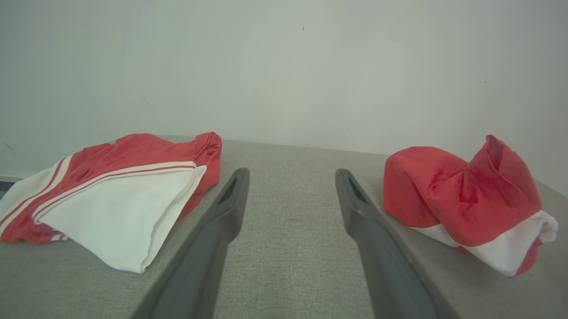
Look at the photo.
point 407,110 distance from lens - 25.6 in.
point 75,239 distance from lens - 7.8 in.
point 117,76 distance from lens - 21.9 in.
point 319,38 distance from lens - 21.6 in.
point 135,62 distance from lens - 21.4 in.
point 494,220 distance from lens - 8.2 in.
